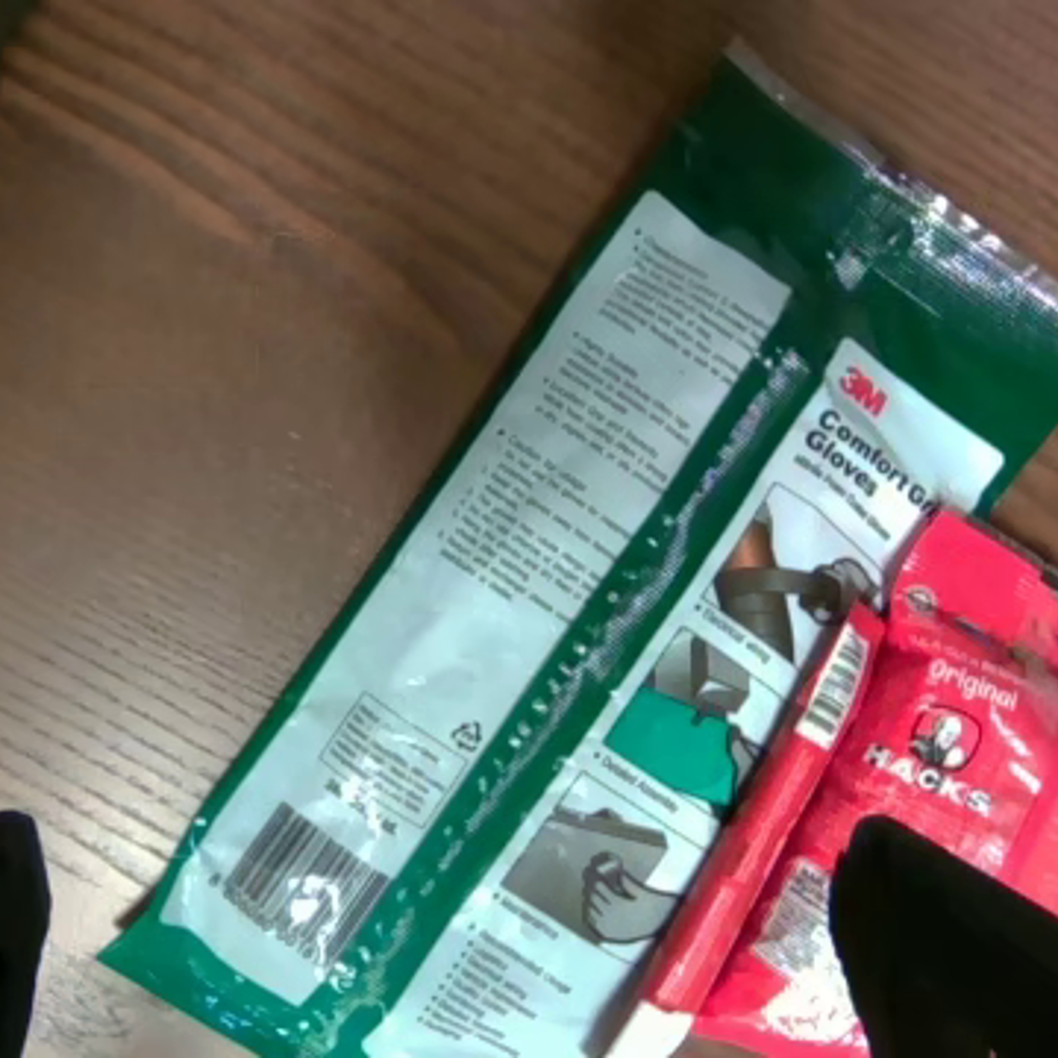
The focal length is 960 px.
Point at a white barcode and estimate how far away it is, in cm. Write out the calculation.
Location: (304, 886)
Endpoints: (247, 847), (357, 926)
Span in the image = √((357 − 247)² + (926 − 847)²) = 135 px
Actual span ≈ 3.7 cm
Depth = focal length × actual span / span in the image = 960 × 3.7 / 135 = 26.3 cm
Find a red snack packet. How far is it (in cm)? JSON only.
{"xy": [1030, 739], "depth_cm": 24.8}
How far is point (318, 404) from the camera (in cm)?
27.0
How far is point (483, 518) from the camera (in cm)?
25.9
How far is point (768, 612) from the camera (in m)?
0.26
